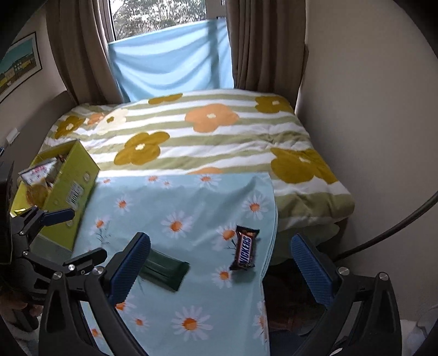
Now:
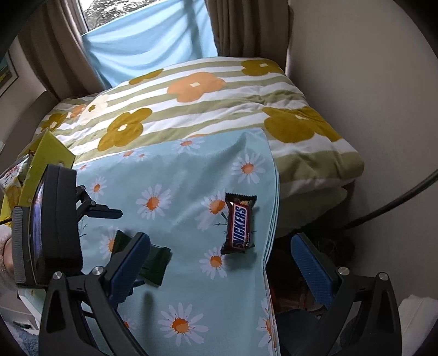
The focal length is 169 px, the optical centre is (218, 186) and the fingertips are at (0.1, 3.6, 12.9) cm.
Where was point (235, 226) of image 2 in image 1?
[242, 250]
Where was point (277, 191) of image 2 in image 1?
[275, 227]
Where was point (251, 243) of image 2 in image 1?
[252, 264]
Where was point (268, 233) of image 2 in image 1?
[266, 257]
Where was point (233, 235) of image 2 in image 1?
[239, 257]
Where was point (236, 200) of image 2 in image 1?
[244, 232]
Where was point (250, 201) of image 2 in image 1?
[254, 233]
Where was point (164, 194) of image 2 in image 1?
[186, 220]
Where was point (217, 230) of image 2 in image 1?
[227, 252]
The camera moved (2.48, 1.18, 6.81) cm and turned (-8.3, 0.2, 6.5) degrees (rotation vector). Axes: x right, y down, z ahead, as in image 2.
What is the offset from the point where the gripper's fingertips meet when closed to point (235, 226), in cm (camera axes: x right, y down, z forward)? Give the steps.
Same point in image 1: (242, 250)
Lens distortion: too large to triangulate
Estimated depth ≈ 19.1 cm
Right of the camera = (x − centre x) × depth ÷ focal length = (235 − 218) × 19.1 ÷ 169 = 1.9 cm
Down from the camera = (y − centre y) × depth ÷ focal length = (226 − 186) × 19.1 ÷ 169 = 4.5 cm
Offset = (right, down, depth) − fingertips = (1.9, 4.5, 19.1) − (0.1, 3.6, 12.9) = (1.8, 0.9, 6.2) cm
Between the fingers? no
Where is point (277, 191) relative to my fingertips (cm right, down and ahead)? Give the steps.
Same point in image 1: (275, 227)
Lens distortion: small
Corrected for the turn = (275, 227) rotated by (8.3, -0.2, -6.5) degrees = (276, 195)
Parallax in y = 195 − 191 = 4 px, too small to triangulate
Estimated depth ≈ 19.1 cm
Right of the camera ≈ 6.9 cm
Down from the camera ≈ 0.6 cm
Offset = (right, down, depth) − fingertips = (6.9, 0.6, 19.1) − (0.1, 3.6, 12.9) = (6.8, -3.0, 6.2) cm
Between the fingers? no
